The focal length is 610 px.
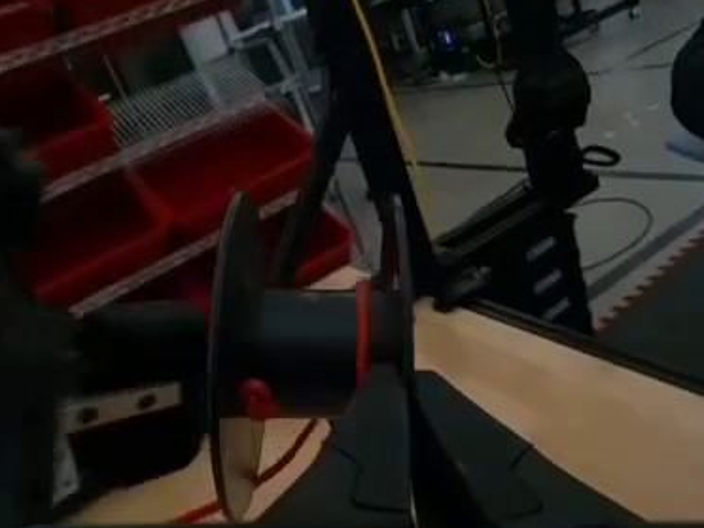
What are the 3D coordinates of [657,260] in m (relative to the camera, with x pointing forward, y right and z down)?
(2.052, 1.033, -0.012)

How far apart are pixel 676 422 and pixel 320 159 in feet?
1.239

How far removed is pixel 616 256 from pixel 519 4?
169.9 cm

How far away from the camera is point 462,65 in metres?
5.335

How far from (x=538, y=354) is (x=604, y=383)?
70 millimetres

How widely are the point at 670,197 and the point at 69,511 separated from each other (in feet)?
8.251

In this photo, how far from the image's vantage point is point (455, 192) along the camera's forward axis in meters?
3.338

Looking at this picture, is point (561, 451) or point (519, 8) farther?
point (519, 8)

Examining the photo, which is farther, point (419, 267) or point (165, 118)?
point (165, 118)

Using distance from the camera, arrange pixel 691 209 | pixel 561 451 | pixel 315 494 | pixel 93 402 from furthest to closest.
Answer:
1. pixel 691 209
2. pixel 561 451
3. pixel 93 402
4. pixel 315 494

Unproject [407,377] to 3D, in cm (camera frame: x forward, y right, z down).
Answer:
(10.3, 0.9, 1.9)

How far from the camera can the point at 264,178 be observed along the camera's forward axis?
2.018 meters

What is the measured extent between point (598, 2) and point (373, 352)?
236.09 inches

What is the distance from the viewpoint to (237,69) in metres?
2.251

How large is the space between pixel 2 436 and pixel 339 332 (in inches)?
3.76

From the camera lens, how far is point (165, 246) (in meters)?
1.929

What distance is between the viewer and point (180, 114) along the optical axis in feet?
6.682

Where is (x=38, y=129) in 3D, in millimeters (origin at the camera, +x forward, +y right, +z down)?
(1764, -892, -381)

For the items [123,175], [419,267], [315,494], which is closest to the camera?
[315,494]

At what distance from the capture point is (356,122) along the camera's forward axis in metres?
0.597

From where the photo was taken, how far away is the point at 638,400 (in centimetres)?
42.2

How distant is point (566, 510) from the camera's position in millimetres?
59

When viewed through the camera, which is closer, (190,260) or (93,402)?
(93,402)
